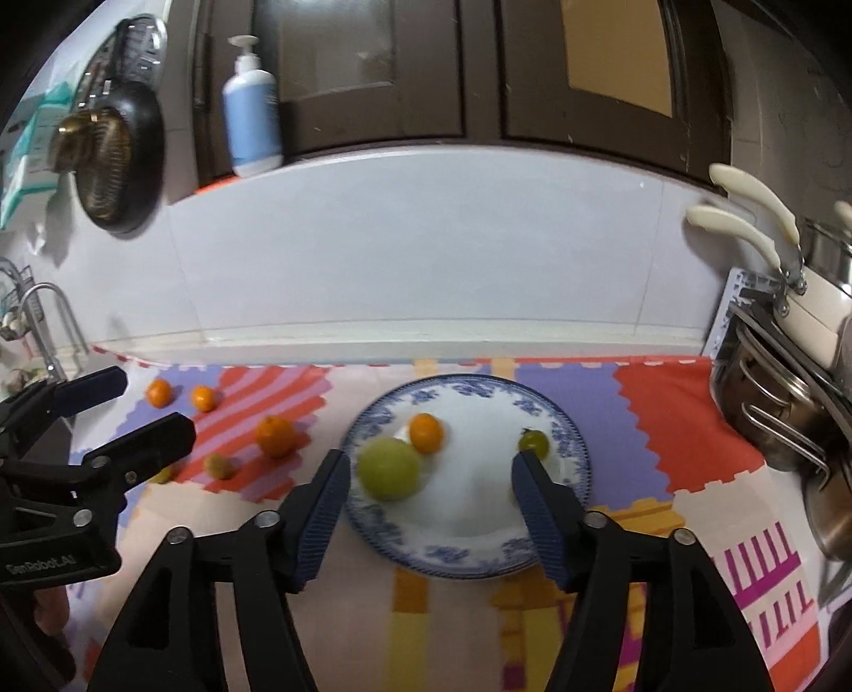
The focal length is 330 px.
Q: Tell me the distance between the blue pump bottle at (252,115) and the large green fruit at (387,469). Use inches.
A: Best guess: 14.7 in.
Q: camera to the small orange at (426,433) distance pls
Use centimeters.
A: Its depth is about 27.3 cm.
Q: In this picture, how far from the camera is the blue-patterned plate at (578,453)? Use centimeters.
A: It's 26.1 cm away.
